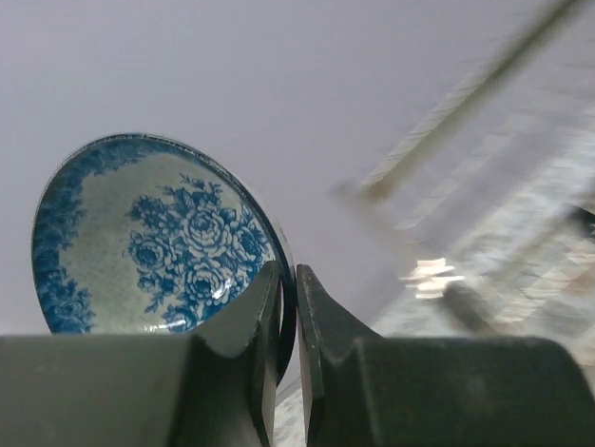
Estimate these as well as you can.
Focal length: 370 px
Estimate the camera's range to the spot at (x=300, y=71). Tell me briefly.
About 0.494 m from the camera.
Next, the distance between the spot at (x=543, y=386) and the spot at (x=444, y=180). Tell me briefly.
Around 0.648 m, point to point.
please estimate depth for the spot at (x=478, y=234)
Answer in a sentence.
It's roughly 0.715 m from the lens.
Compare the depth of the spot at (x=543, y=386) and the spot at (x=384, y=177); which is closer to the camera? Answer in a sentence.
The spot at (x=543, y=386) is the nearer one.
Can you tell how far the spot at (x=376, y=9) is from the camera? Tell me briefly.
Maybe 0.476 m.
Report the depth value at the spot at (x=110, y=11). Answer in a sentence.
The camera is 0.420 m from the spot at (x=110, y=11).
